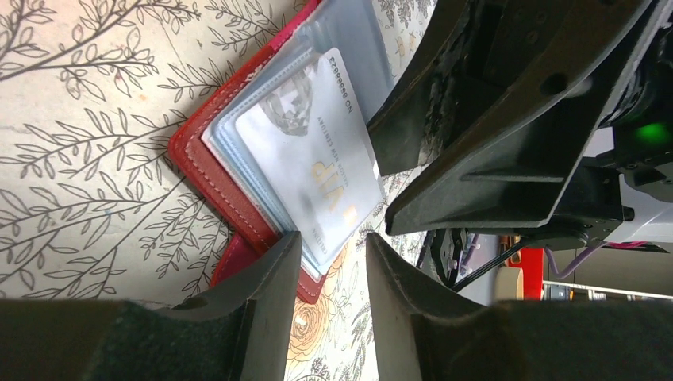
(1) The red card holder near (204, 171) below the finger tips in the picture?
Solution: no
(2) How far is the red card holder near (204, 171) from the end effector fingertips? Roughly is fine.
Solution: 6 centimetres
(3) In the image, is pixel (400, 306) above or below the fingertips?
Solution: below
